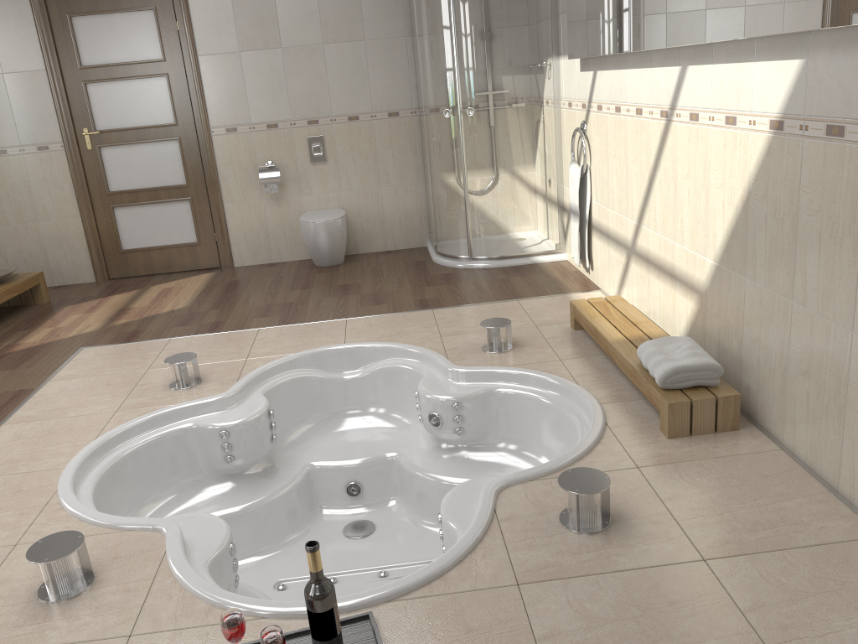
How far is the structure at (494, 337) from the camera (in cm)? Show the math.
Edges: (496, 317), (496, 353)
Physical size ≈ 17.2 cm
Size in the image = 353 - 317 = 36 px
Focal length ≈ 740 px
Depth = focal length × physical size / size in the image = 740 × 17.2 / 36 = 353.6 cm
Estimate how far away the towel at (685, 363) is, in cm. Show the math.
Edges: (636, 350), (723, 372)
Physical size ≈ 33.5 cm
Size in the image = √((723 - 636)² + (372 - 350)²) = 90 px
Depth = focal length × physical size / size in the image = 740 × 33.5 / 90 = 275.4 cm
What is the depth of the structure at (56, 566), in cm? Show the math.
Edges: (51, 534), (70, 597)
Physical size ≈ 18.7 cm
Size in the image = √((70 - 51)² + (597 - 534)²) = 66 px
Depth = focal length × physical size / size in the image = 740 × 18.7 / 66 = 209.7 cm
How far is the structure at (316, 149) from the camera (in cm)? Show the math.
Edges: (314, 136), (318, 163)
Physical size ≈ 20.8 cm
Size in the image = √((318 - 314)² + (163 - 136)²) = 27 px
Depth = focal length × physical size / size in the image = 740 × 20.8 / 27 = 570.1 cm
